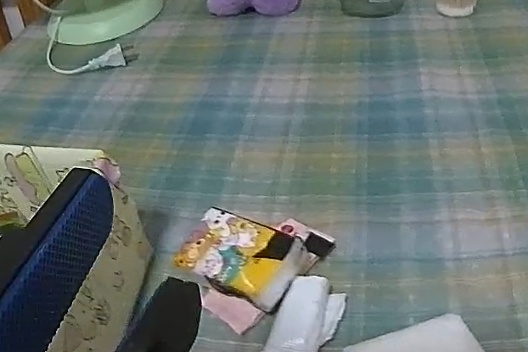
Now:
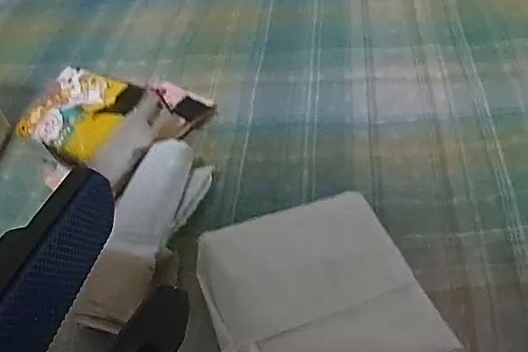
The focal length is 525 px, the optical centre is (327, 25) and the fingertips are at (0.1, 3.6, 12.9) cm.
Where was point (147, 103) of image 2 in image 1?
[294, 249]
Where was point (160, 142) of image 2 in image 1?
[304, 276]
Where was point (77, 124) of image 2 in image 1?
[241, 266]
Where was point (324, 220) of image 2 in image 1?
[434, 334]
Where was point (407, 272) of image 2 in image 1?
out of view
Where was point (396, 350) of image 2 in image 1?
out of view
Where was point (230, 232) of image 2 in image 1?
[369, 345]
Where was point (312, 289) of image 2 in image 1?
out of view
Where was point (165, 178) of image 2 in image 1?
[311, 305]
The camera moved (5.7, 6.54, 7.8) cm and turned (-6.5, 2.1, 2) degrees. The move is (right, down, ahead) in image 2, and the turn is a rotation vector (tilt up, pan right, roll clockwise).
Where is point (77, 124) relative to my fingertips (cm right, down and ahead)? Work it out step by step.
In image 1: (241, 266)
Lens distortion: too large to triangulate
Depth ≈ 22.0 cm
Right of the camera ≈ -11.6 cm
Down from the camera ≈ 4.6 cm
Offset = (right, down, depth) - fingertips = (-11.6, 4.6, 22.0) - (0.1, 3.6, 12.9) = (-11.7, 1.0, 9.1) cm
Between the fingers? no
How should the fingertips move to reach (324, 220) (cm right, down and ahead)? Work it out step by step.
In image 1: (434, 334)
Lens distortion: too large to triangulate
Depth ≈ 18.9 cm
Right of the camera ≈ -0.1 cm
Down from the camera ≈ 7.4 cm
Offset = (right, down, depth) - fingertips = (-0.1, 7.4, 18.9) - (0.1, 3.6, 12.9) = (-0.2, 3.8, 6.0) cm
Between the fingers? no
